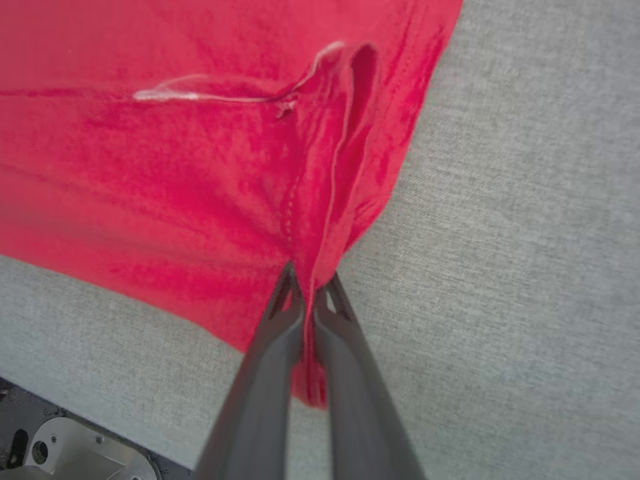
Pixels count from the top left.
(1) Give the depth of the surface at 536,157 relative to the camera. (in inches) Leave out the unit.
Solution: 5.0
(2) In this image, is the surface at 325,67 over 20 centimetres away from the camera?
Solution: No.
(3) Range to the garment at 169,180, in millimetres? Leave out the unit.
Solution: 137
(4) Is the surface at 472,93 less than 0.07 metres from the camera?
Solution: No.
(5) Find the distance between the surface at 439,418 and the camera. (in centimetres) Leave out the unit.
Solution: 13.1
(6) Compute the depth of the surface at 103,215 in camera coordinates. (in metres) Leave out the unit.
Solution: 0.140
